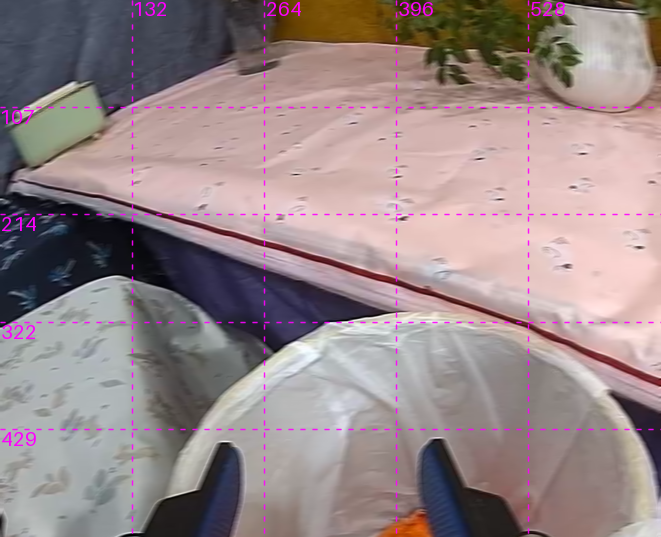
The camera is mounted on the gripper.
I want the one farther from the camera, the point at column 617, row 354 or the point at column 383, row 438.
Farther: the point at column 383, row 438
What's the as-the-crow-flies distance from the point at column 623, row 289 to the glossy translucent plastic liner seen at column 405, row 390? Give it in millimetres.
My estimate is 164 mm.
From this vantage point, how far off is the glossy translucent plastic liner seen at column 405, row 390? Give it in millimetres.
It's 325 mm away.
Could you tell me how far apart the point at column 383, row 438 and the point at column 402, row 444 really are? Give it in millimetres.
Looks like 20 mm.
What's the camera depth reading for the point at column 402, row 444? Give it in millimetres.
Estimated at 355 mm.
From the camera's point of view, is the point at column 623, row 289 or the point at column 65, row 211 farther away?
The point at column 65, row 211 is the farther one.
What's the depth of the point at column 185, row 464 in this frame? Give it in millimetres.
Depth: 237 mm.
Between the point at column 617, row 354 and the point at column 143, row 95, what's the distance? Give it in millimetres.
1145 mm or so.
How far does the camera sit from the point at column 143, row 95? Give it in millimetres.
1068 mm, roughly.
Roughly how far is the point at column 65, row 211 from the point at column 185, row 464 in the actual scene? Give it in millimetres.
693 mm or so.
